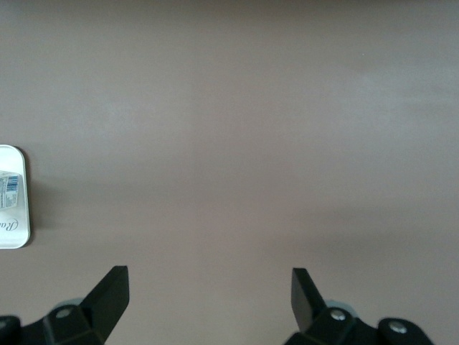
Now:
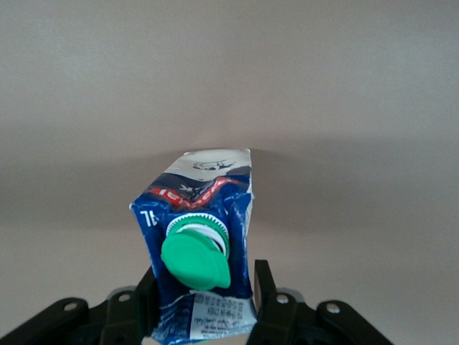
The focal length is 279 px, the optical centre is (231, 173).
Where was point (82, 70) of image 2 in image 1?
[118, 110]
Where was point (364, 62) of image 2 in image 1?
[271, 93]
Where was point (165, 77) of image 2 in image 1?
[162, 110]
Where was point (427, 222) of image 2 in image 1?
[330, 185]
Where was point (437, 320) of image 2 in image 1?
[355, 258]
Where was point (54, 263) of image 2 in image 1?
[97, 228]
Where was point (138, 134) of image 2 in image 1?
[148, 142]
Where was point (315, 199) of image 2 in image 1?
[256, 174]
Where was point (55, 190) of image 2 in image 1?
[100, 179]
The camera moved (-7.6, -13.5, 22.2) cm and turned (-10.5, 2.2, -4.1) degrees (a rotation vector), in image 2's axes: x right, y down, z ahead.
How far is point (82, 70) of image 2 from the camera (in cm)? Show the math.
Same point in image 1: (118, 110)
Lens distortion: small
Corrected for the turn = (118, 110) rotated by (10.5, -2.2, 4.1) degrees = (105, 42)
Shift in y = 42 - 70 = -28 px
Pixels from centre = 42 - 173 = -131 px
Depth = (focal length * move down - pixels from centre * move ahead) / shift = (279 * (-13.5) - (-131) * 22.2) / (-28) = (-3766.5 - (-2908.2)) / (-28) = -858.3 / (-28) = 30.7 cm
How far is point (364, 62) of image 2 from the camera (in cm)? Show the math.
Same point in image 1: (271, 93)
Lens distortion: small
Corrected for the turn = (271, 93) rotated by (10.5, -2.2, 4.1) degrees = (271, 38)
Shift in x = 271 - 364 = -93 px
Pixels from centre = 271 - 231 = 40 px
Depth = (focal length * move right - pixels from centre * move ahead) / shift = (279 * (-7.6) - 40 * 22.2) / (-93) = (-2120.4 - 888) / (-93) = -3008.4 / (-93) = 32.3 cm
